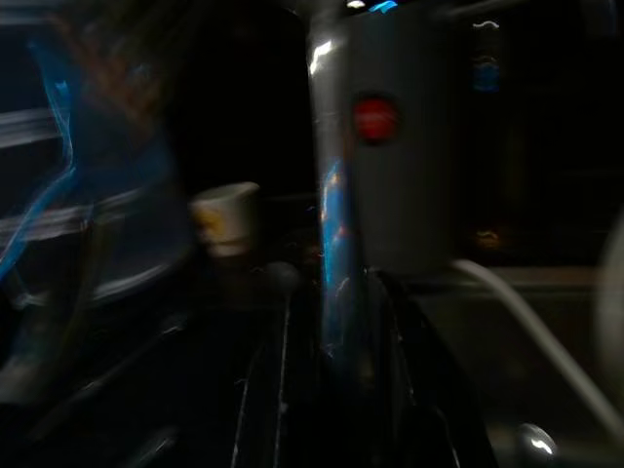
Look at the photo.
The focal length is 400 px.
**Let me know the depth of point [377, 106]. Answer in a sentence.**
Point [377, 106] sits 0.339 m from the camera.

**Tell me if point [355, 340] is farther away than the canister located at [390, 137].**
No.

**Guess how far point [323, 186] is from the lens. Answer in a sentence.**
Point [323, 186] sits 0.106 m from the camera.

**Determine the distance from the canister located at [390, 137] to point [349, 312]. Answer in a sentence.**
A straight line from the canister located at [390, 137] to point [349, 312] would be 0.284 m long.

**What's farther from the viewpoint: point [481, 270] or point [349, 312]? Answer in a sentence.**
Measured from the camera, the farther of point [481, 270] and point [349, 312] is point [481, 270].

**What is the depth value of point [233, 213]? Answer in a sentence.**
Point [233, 213] lies at roughly 0.511 m from the camera.

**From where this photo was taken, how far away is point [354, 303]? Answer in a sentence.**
In this image, the depth of point [354, 303] is roughly 0.087 m.

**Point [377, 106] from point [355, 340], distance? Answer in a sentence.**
From point [377, 106] to point [355, 340] it is 0.291 m.

